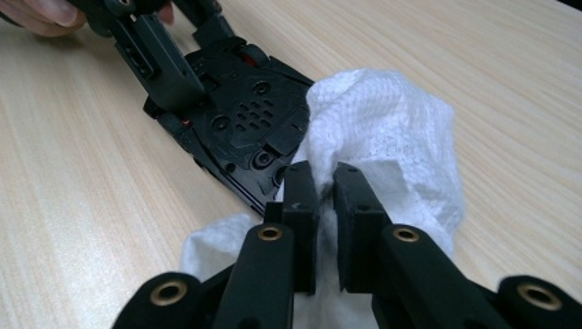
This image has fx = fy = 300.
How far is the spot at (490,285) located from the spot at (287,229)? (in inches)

4.7 inches.

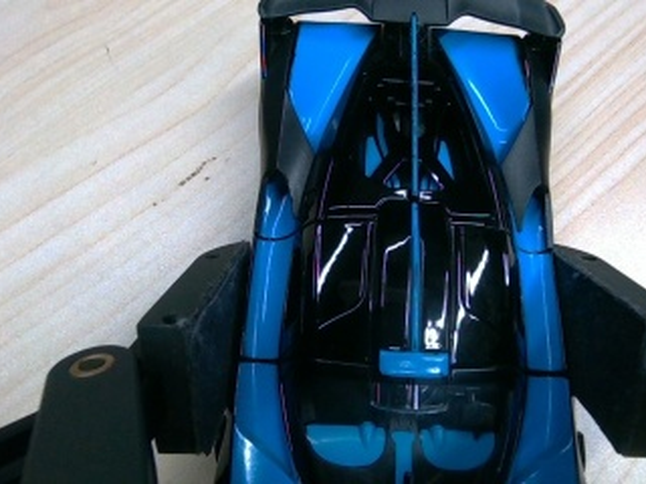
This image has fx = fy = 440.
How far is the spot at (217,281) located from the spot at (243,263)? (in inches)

0.4 inches.

